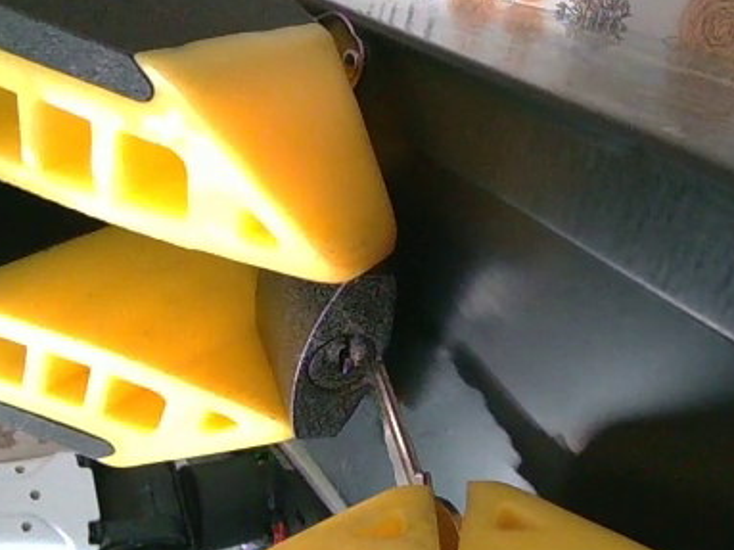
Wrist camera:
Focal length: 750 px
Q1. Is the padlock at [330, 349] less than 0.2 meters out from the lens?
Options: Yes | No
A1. Yes

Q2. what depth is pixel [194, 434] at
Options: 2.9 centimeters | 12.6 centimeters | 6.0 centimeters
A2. 12.6 centimeters

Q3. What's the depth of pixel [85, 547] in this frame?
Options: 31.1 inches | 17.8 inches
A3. 17.8 inches

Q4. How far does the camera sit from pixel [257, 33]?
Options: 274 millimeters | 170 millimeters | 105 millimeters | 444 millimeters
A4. 105 millimeters

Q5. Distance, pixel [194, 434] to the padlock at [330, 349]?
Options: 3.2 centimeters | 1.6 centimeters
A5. 3.2 centimeters

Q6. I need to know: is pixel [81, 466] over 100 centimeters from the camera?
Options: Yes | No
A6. No

